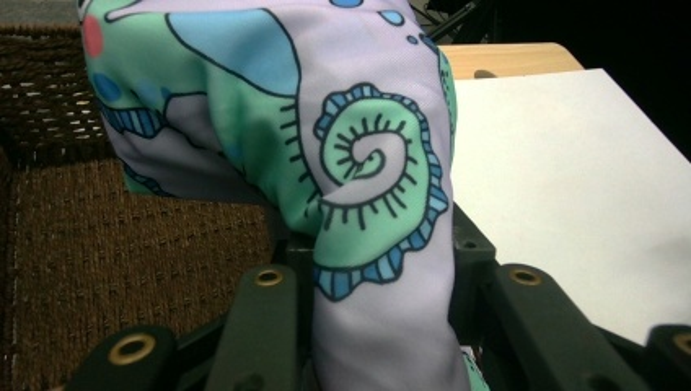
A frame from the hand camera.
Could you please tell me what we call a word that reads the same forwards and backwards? A palindrome
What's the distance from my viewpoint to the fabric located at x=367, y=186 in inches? approximately 2.9 inches
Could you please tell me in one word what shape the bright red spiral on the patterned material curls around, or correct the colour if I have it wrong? Green
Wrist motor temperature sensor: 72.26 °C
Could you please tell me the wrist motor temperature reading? 72.26 °C
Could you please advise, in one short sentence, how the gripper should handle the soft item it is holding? Keep a gentle but steady grip so it neither slips nor snags.
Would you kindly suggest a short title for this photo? Gripper Holding Patterned Fabric
